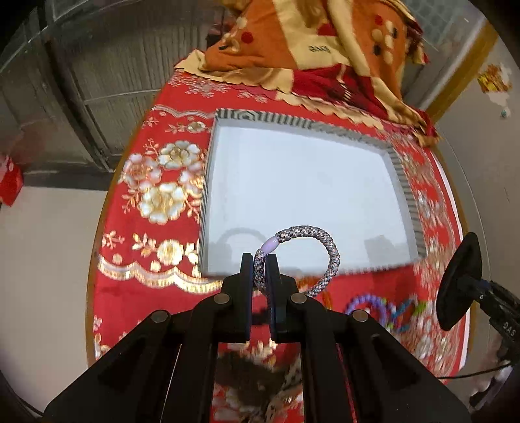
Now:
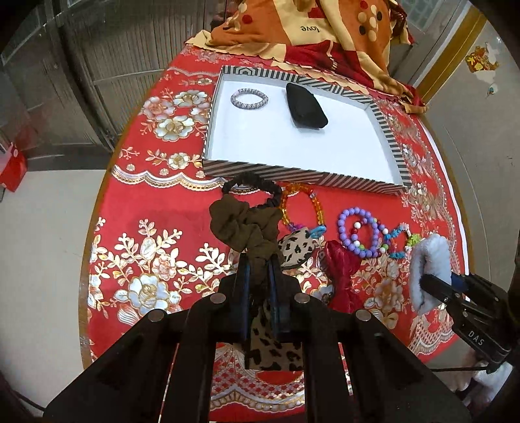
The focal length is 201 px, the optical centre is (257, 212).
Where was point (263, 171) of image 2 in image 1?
hidden
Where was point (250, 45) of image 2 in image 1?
[251, 70]
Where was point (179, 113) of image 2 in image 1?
[167, 179]
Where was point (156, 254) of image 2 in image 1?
hidden
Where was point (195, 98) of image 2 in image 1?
[184, 154]
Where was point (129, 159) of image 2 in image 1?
[114, 248]
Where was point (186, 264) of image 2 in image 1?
hidden
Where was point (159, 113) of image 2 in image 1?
[143, 179]
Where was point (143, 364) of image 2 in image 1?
on the gripper
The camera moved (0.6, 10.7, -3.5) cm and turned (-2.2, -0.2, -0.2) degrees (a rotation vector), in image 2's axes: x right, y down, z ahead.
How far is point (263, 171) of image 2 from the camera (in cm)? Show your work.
Same point in image 1: hidden, so can't triangulate
Depth by eye ≈ 23.3 cm
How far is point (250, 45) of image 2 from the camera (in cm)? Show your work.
Same point in image 1: (251, 70)
Lens distortion: too large to triangulate
Depth by eye ≈ 37.8 cm
